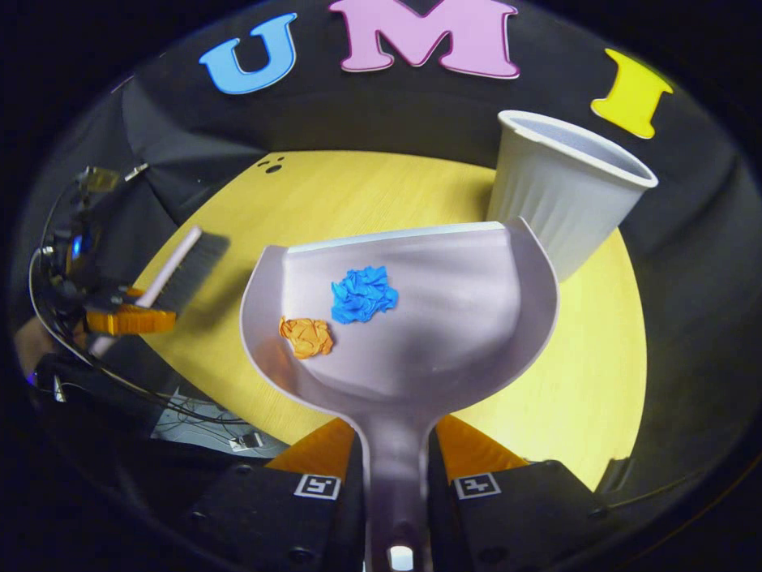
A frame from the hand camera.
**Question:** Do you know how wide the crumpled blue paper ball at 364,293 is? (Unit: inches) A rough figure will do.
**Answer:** 2

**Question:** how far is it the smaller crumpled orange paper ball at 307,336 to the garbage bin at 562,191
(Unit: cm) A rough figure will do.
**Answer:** 26

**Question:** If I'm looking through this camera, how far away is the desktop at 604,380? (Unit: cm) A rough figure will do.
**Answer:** 26

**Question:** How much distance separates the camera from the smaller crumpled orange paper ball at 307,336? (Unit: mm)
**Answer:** 174

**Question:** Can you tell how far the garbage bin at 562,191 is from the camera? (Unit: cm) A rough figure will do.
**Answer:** 19

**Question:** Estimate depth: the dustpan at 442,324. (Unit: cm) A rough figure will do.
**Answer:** 17

